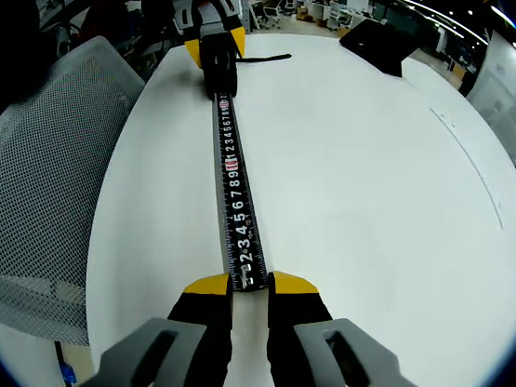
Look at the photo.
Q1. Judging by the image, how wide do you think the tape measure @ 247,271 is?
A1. about 2.4 cm

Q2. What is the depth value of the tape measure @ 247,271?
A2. about 11.4 cm

